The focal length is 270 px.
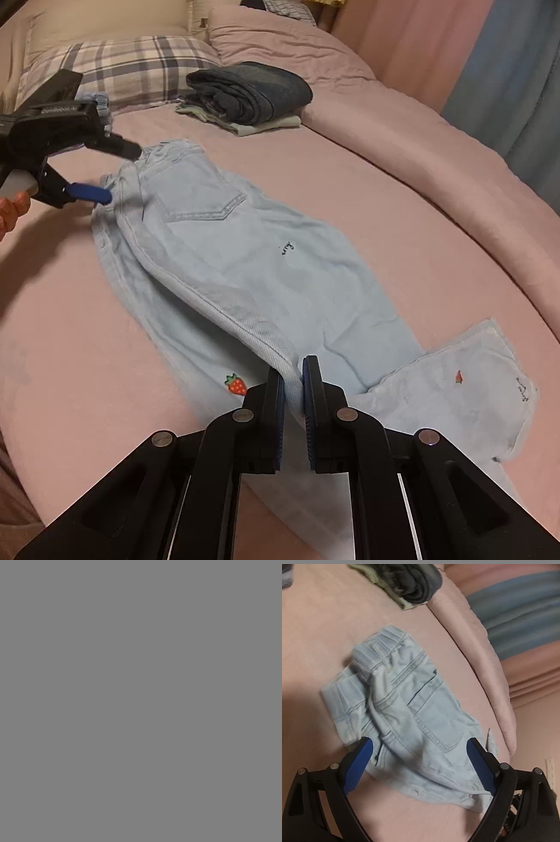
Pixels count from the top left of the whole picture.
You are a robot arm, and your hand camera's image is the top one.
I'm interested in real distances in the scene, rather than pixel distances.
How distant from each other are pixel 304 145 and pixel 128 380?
45.7 cm

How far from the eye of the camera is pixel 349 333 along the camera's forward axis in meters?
0.195

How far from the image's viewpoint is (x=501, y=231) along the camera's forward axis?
0.337 meters

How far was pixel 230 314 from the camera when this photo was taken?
0.133m

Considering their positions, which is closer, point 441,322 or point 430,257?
point 441,322

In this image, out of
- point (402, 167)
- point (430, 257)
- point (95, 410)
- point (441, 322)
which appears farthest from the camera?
point (402, 167)

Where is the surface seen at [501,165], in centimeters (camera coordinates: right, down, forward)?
(76.0, -41.7, 62.4)

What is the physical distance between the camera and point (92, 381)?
13.8cm

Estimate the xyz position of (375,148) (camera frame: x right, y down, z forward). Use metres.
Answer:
(0.177, -0.254, 0.441)

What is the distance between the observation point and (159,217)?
21.8 cm

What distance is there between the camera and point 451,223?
396mm

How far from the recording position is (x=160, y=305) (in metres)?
0.179

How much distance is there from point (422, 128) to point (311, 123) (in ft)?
1.266

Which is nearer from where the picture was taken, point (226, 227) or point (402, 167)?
point (226, 227)

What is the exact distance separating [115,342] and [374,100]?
3.003 ft

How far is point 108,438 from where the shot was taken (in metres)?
0.117

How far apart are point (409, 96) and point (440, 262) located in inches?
40.00
